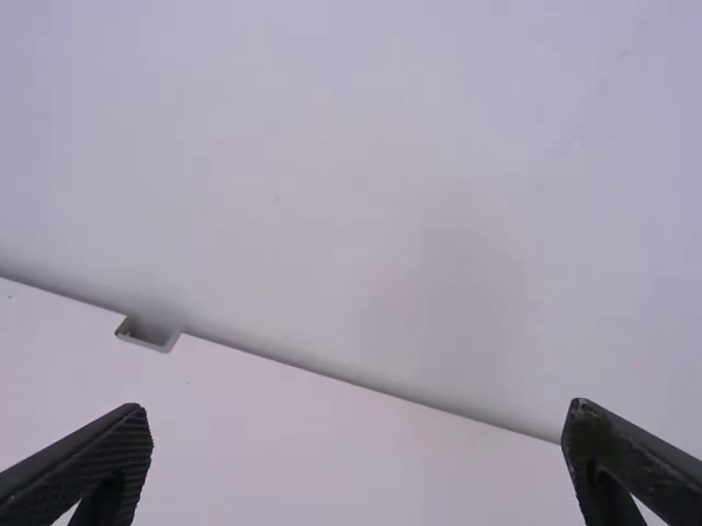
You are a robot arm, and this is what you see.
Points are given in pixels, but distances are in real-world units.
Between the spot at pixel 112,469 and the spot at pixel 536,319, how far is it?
About 39.8 cm, straight-line.
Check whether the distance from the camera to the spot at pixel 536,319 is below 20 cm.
no
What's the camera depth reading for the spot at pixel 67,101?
36.2 cm from the camera.
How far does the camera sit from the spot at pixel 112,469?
8.1 cm or so.
